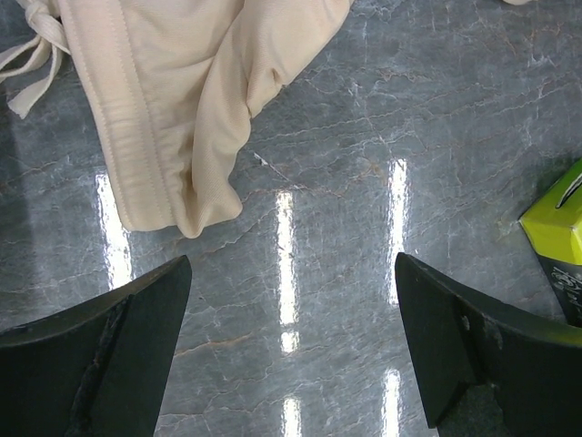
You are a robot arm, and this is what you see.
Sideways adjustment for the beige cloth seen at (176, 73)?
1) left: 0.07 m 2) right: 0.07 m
1
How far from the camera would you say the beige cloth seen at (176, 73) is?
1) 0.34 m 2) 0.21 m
2
